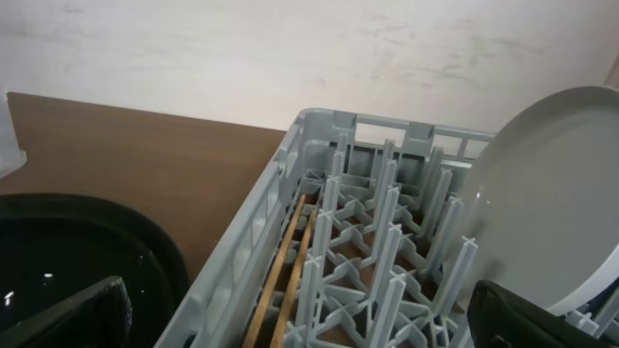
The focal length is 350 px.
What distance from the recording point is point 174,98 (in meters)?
0.646

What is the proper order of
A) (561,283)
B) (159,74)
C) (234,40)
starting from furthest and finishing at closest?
(159,74), (234,40), (561,283)

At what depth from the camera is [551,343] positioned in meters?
0.068

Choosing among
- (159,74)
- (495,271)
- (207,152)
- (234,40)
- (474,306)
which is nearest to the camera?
(474,306)

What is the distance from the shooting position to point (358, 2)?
53.2cm

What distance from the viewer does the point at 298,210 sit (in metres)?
0.403

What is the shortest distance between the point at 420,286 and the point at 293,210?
0.157 metres

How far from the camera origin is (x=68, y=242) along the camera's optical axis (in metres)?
0.336

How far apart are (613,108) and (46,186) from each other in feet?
1.863

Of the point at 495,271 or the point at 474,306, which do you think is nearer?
the point at 474,306

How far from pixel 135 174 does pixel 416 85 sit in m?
0.449

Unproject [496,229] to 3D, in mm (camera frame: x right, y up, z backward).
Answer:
(162, -48, -311)

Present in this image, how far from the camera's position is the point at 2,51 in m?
0.650

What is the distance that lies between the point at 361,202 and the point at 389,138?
0.337ft

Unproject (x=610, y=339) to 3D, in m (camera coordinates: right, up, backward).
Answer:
(0.249, -0.137, -0.302)

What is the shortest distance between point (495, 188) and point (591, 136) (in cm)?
9.2

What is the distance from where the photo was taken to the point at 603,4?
19.41 inches

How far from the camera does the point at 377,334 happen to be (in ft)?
0.794

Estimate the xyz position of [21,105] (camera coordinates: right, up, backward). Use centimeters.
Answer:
(-54.7, 13.0, -63.2)

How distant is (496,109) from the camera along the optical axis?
574 mm

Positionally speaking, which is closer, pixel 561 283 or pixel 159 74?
pixel 561 283

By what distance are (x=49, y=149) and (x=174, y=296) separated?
37.4 centimetres

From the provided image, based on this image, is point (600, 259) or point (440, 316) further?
point (440, 316)
